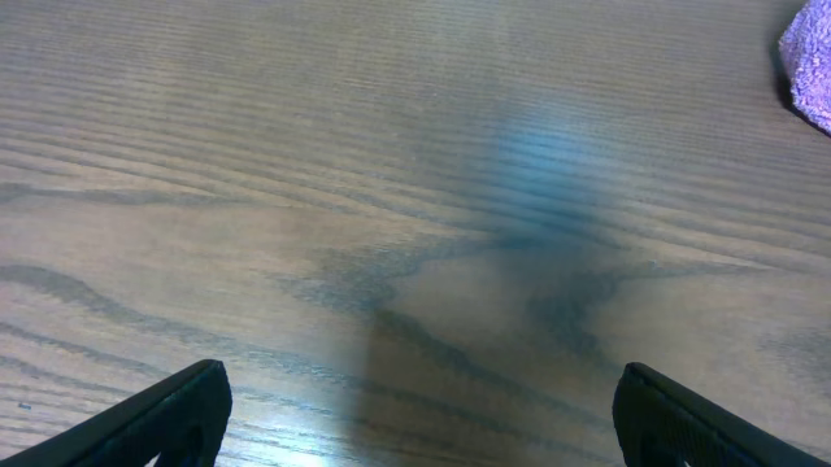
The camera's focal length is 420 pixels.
fingertips—the purple cloth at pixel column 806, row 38 distance in m? Round it. Reply in plain English.
Answer: Right now, the purple cloth is 0.30 m from the gripper tips.
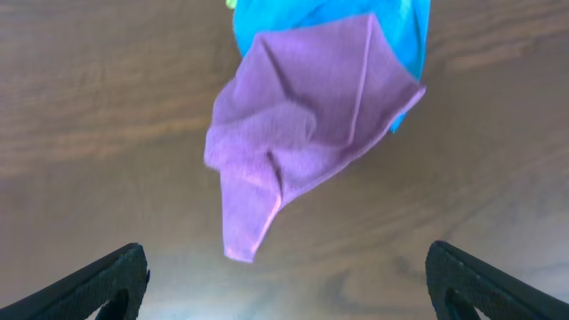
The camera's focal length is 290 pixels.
fingertips—the purple cloth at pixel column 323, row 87 distance in m? Round it. Reply in plain English.
Answer: Right now, the purple cloth is 0.24 m from the gripper tips.
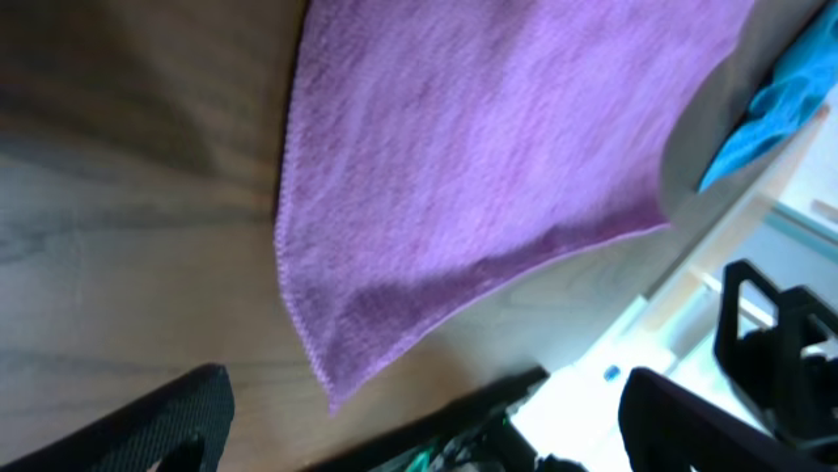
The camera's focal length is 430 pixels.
fingertips—the purple cloth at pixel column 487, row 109 distance in m? Round it. Reply in plain English.
Answer: Right now, the purple cloth is 0.11 m from the gripper tips.
